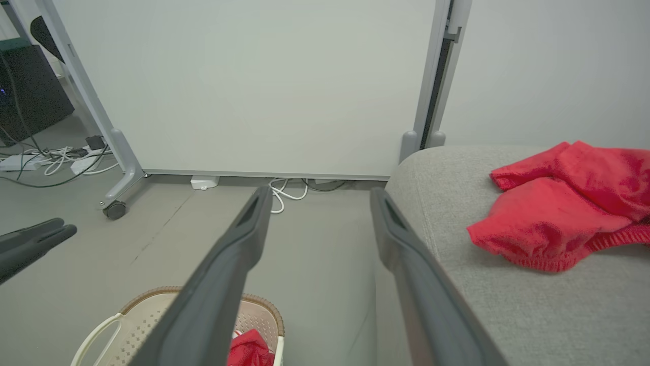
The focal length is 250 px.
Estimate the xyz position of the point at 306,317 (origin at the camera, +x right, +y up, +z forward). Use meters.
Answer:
(-0.035, -0.295, 0.536)

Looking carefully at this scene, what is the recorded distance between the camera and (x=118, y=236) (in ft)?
2.421

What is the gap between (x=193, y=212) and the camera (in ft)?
2.652

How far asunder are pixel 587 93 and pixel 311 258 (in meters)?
0.808

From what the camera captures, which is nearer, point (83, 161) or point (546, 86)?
point (546, 86)

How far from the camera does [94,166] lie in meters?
1.068

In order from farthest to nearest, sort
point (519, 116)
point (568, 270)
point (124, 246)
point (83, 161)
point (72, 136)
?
point (72, 136) > point (83, 161) > point (124, 246) > point (519, 116) > point (568, 270)

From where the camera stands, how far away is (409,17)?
538 mm

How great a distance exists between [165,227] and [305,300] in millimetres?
502

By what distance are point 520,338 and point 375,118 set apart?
59.2 centimetres

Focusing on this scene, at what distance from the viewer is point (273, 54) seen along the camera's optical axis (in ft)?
2.020

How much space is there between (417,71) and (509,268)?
1.724 feet

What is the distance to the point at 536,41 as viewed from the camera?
52.7 centimetres

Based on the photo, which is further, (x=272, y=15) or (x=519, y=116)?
(x=519, y=116)

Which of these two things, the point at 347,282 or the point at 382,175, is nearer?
the point at 347,282

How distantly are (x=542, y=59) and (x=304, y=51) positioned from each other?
0.557 meters

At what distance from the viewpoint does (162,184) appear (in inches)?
36.97

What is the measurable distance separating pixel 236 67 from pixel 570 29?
0.779 m

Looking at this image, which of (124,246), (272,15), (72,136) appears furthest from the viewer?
(72,136)

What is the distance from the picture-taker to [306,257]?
66.0cm

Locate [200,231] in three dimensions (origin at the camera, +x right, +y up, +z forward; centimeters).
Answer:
(-36.7, -14.9, 74.2)

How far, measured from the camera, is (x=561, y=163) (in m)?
0.231

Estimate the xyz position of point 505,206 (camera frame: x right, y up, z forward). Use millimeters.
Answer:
(164, -22, 219)
